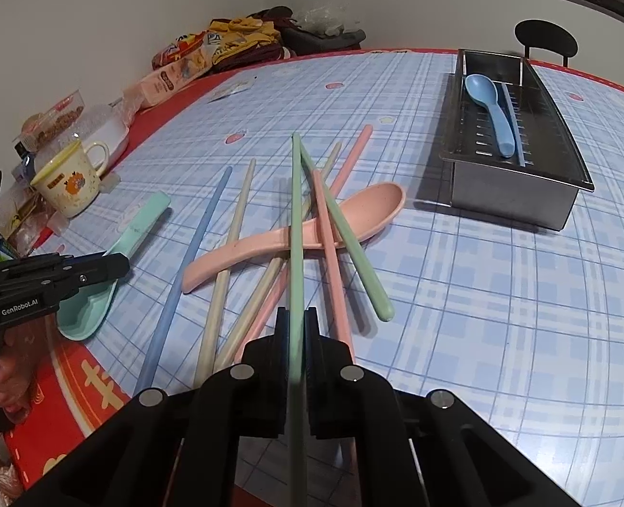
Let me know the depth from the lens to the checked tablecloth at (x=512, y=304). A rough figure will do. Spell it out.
one hundred twenty-one millimetres

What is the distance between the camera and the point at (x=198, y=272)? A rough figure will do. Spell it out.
one hundred sixty-six millimetres

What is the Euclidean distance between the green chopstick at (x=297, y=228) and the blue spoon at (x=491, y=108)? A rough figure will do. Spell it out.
two hundred nine millimetres

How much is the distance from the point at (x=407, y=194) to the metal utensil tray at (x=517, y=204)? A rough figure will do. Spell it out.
seventy-five millimetres

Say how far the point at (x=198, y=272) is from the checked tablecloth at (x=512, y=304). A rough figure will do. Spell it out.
one hundred seventy-four millimetres

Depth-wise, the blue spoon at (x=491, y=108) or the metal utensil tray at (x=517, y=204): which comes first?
the metal utensil tray

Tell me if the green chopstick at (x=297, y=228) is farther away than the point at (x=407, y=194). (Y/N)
N

